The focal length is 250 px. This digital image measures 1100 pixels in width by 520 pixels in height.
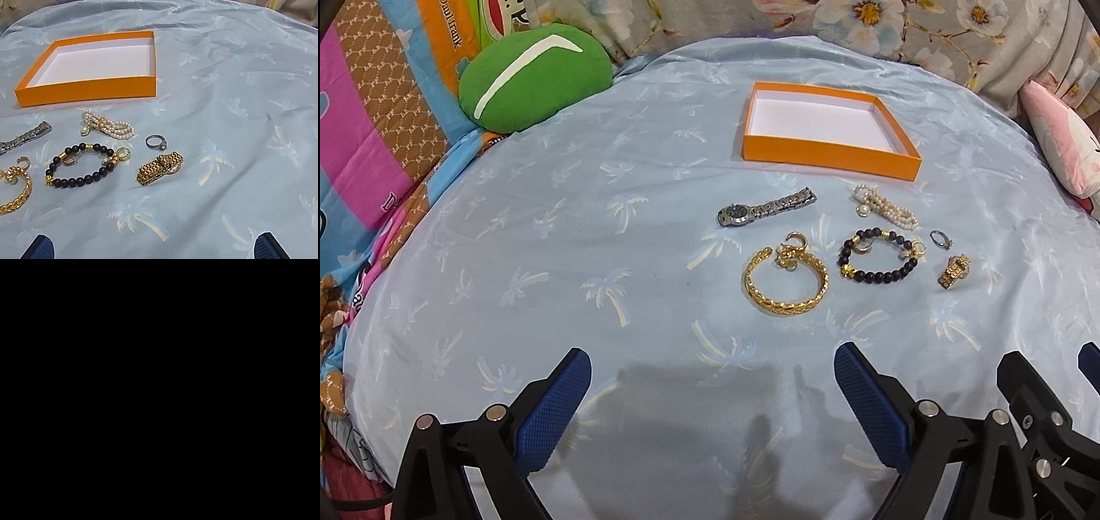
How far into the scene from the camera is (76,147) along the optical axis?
0.836ft

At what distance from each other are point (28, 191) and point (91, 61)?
300mm

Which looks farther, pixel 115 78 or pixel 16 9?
pixel 16 9

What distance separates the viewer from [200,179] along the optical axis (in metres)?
0.229

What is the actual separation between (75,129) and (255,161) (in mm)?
205

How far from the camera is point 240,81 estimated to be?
0.379m

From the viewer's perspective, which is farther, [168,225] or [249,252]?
[168,225]

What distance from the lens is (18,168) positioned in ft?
0.784

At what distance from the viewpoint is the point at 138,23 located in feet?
1.901

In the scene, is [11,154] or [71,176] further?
[11,154]

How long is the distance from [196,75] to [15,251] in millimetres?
338

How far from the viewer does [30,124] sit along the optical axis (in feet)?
1.003

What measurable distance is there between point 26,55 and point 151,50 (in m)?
0.300

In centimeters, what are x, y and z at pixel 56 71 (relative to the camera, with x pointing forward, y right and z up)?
(42.7, -18.4, 10.9)

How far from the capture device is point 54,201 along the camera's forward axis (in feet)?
0.697

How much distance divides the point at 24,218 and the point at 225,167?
198mm

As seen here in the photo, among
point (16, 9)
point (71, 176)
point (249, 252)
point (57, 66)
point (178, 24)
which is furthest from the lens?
point (16, 9)

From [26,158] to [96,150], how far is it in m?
0.082

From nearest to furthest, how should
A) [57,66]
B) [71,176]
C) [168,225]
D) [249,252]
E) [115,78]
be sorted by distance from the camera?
[249,252]
[168,225]
[71,176]
[115,78]
[57,66]

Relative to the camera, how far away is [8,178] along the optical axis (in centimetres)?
23.1

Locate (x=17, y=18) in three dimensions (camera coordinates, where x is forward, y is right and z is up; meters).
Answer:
(0.641, -0.427, 0.358)

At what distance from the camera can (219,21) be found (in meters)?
0.567

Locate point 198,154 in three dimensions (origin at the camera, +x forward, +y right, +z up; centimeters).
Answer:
(25.6, 4.0, -2.5)
